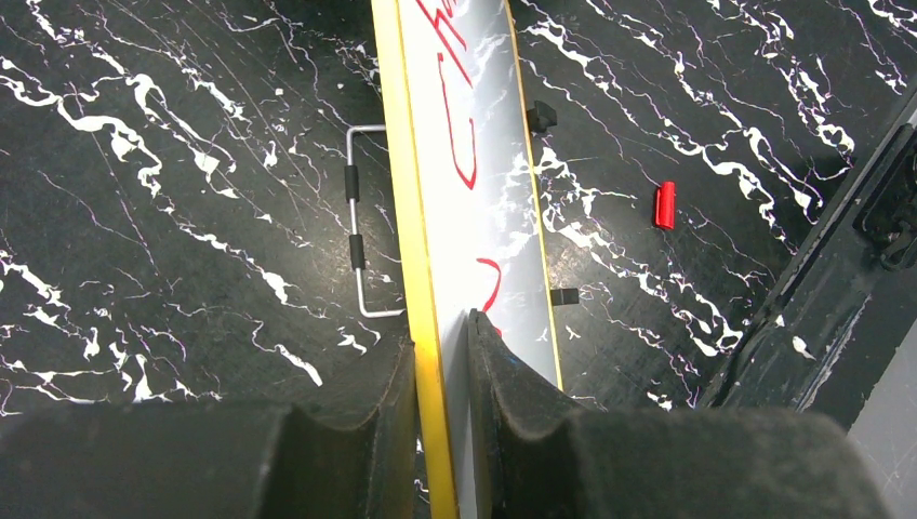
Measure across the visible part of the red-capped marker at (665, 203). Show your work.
True span: about 4.2 cm
Opposite edges: (664, 228), (666, 182)
Span in the image = sqrt((666 - 664)^2 + (228 - 182)^2) = 46 px
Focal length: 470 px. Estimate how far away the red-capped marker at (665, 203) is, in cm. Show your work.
Distance from the camera = focal length * true span / span in the image = 470 * 4.2 / 46 = 42.9 cm
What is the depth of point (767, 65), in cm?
45.0
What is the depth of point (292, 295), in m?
0.363
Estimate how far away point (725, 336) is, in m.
0.421
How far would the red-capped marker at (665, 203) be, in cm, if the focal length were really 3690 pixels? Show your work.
Distance from the camera = focal length * true span / span in the image = 3690 * 4.2 / 46 = 336.9 cm
